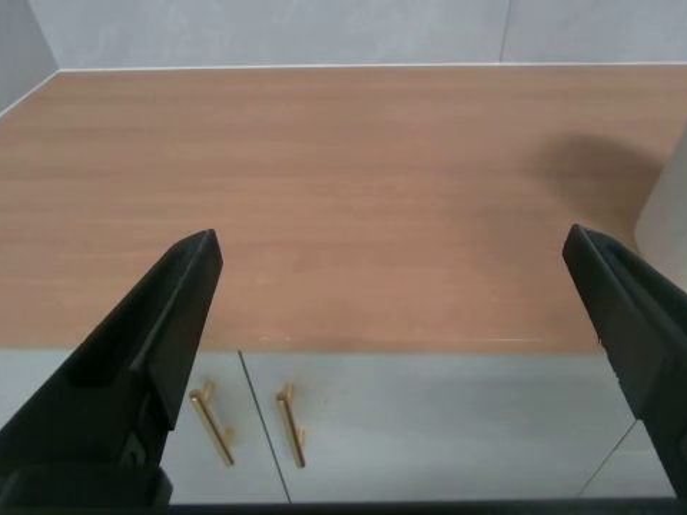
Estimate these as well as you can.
Question: What is the Euclidean distance between the surface at (42, 183) and the surface at (570, 335)?
Answer: 59.9 cm

Question: Give the depth of the surface at (42, 183) relative to the camera.
Answer: 56.7 cm

Question: Where along the depth axis is the surface at (188, 66), counting from the camera?
Answer: 84.7 cm

Question: Is the surface at (576, 168) nearer to the camera than the surface at (372, 348), or the other way round?
Answer: the surface at (372, 348)

Question: From this vantage point, how far off is the surface at (570, 335)?
Answer: 36.1 cm

Question: the depth at the surface at (205, 175)?
Answer: 56.6 cm

Question: Does the gap between the lens and the surface at (3, 148) exceed 100 cm? (yes/no)
Answer: no

Question: Please compute the straight-line distance between the surface at (576, 168) and the surface at (372, 348).
Answer: 36.6 cm

